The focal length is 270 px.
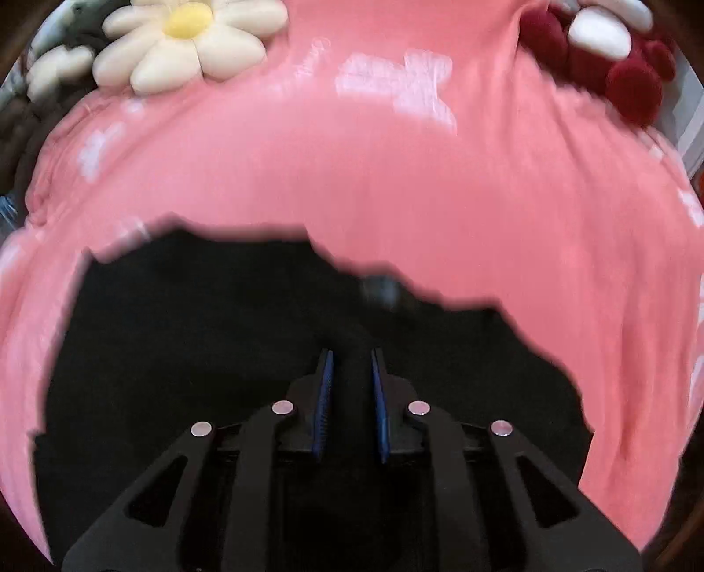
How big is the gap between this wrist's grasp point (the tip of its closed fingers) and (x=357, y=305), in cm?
2.8

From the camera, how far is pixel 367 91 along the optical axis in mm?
381

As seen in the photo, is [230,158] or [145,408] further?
[230,158]

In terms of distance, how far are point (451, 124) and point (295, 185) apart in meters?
0.31

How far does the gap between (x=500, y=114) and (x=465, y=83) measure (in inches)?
4.14

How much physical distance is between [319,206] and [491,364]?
154 mm

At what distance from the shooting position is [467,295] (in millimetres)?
171

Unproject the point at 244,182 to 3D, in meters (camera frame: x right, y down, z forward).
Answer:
(-0.085, -0.083, 0.194)

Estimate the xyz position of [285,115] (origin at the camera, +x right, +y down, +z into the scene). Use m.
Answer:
(-0.082, -0.213, 0.284)

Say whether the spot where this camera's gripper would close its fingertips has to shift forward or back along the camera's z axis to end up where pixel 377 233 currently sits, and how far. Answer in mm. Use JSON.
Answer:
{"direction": "forward", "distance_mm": 55}

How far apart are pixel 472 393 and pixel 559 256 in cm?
22.8

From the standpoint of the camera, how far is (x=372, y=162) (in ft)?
0.78

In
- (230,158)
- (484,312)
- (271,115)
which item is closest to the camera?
(484,312)

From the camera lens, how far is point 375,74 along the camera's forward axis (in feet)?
1.35

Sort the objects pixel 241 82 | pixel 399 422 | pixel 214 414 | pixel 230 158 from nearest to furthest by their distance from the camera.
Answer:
pixel 399 422 → pixel 214 414 → pixel 230 158 → pixel 241 82

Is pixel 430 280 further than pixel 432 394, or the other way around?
pixel 430 280

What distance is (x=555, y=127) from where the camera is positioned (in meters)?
0.34

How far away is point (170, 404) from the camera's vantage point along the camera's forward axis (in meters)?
0.10

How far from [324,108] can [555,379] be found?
389mm

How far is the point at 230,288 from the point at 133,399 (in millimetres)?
79

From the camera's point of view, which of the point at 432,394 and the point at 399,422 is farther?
the point at 432,394

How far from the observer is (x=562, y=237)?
263 millimetres

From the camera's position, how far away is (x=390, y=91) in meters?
0.39

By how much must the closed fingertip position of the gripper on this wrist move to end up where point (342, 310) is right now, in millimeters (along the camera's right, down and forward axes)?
(-5, -25, 3)

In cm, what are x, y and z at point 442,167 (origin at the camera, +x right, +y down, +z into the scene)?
(9.9, -12.8, 26.3)

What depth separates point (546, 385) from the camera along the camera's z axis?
5.09 inches

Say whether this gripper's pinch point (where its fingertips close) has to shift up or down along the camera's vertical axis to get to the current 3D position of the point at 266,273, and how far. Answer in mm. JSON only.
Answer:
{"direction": "up", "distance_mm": 43}
